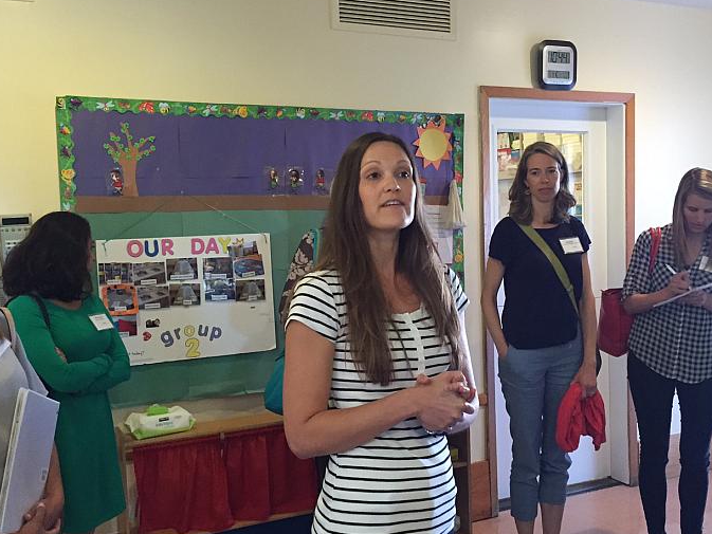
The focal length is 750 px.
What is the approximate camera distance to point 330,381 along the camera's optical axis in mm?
1309

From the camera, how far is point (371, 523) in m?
1.28

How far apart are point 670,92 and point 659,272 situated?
5.58ft

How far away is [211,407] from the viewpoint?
3053 millimetres

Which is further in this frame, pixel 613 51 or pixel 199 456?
pixel 613 51

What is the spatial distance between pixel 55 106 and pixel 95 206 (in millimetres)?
389

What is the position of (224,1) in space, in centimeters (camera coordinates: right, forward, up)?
(-53, 302, 107)

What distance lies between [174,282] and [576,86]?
2.23 meters

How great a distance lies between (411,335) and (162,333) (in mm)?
1785

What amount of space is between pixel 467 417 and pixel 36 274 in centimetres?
159

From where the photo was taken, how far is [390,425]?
1259mm

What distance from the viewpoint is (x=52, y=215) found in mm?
2428

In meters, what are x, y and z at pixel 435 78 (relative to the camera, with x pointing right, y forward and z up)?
(0.37, 3.46, 0.87)

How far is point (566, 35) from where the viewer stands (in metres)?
3.74

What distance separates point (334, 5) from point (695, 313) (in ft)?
6.33

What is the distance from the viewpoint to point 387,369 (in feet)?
4.30

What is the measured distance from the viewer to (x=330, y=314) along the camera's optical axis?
51.4 inches

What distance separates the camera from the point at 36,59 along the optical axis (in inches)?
108

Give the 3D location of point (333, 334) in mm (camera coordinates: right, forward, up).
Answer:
(-38, 1299, -118)

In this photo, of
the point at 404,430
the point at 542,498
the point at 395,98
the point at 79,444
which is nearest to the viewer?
the point at 404,430

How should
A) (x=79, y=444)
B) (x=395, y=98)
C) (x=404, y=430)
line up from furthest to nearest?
(x=395, y=98) > (x=79, y=444) > (x=404, y=430)

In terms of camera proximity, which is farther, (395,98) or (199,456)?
(395,98)

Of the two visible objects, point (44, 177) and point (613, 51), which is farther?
point (613, 51)
